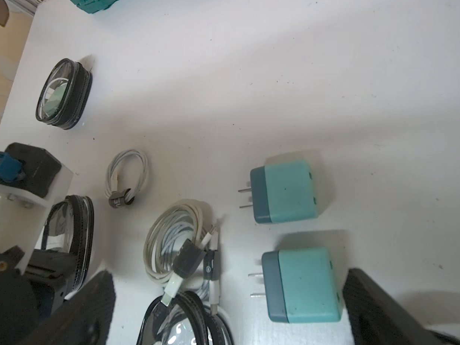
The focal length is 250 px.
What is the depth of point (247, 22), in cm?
29.0
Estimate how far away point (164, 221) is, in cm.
25.4
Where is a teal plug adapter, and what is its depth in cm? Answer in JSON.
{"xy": [281, 182], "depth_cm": 19.0}
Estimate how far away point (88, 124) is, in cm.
39.6
